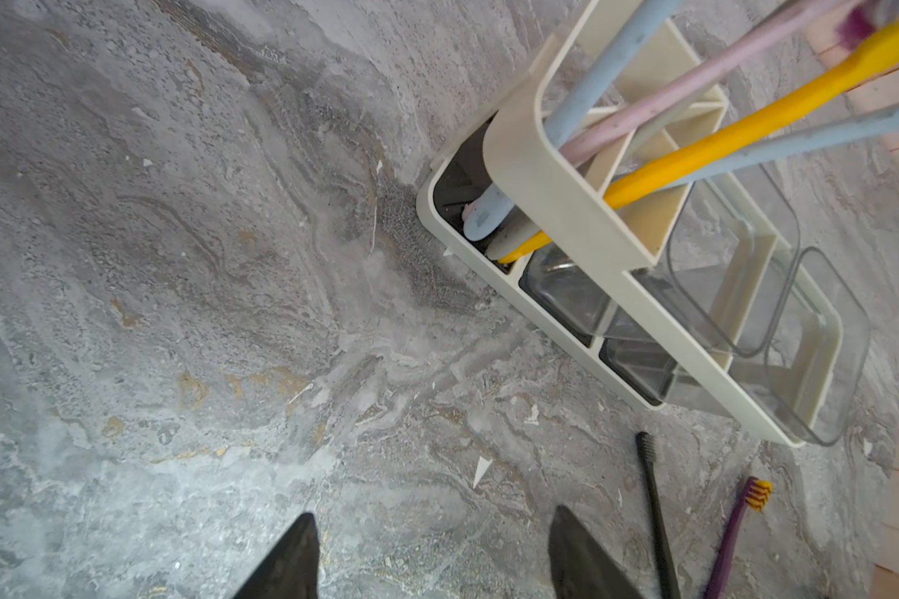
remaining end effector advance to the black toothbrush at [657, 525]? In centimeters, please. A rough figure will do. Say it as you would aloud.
thirteen centimetres
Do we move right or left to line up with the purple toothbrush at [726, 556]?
right
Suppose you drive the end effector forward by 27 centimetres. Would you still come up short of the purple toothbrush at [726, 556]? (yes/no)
no
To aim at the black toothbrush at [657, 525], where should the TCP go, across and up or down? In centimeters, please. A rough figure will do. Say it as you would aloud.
right: seventeen centimetres, down: eighteen centimetres
